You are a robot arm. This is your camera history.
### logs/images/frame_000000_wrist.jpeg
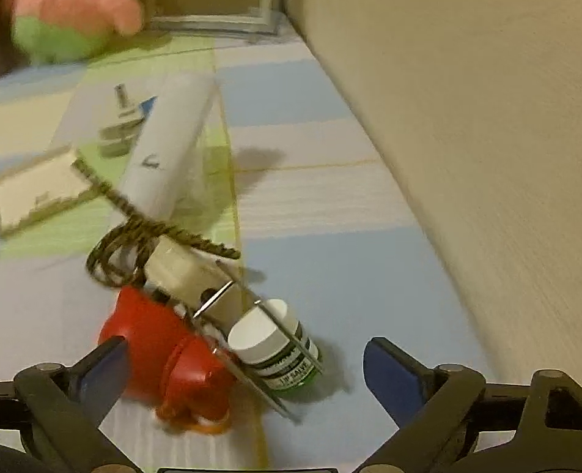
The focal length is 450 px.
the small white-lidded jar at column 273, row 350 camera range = 18.1 cm
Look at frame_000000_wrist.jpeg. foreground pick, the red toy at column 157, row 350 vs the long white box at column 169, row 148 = the red toy
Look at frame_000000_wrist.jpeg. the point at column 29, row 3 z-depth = 47.3 cm
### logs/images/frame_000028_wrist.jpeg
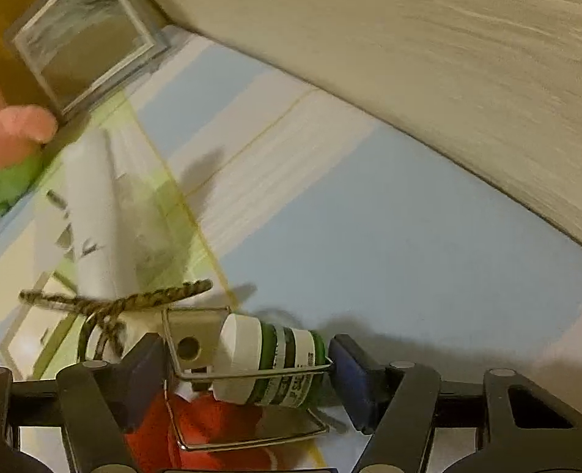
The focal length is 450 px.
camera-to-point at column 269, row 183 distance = 27.2 cm
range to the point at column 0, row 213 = 56.3 cm
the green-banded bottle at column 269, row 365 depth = 14.1 cm
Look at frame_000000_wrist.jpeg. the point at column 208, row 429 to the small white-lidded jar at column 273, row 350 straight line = 4.9 cm
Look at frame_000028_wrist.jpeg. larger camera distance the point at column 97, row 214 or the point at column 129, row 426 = the point at column 97, row 214
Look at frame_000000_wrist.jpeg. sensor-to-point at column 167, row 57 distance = 52.5 cm
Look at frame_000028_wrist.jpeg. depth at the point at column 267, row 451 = 16.1 cm
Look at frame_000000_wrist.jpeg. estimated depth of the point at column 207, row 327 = 19.3 cm
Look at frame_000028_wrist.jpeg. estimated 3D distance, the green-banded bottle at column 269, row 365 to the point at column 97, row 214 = 16.9 cm
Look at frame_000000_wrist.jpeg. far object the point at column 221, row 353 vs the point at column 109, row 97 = the point at column 109, row 97
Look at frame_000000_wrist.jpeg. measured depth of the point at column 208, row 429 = 18.7 cm
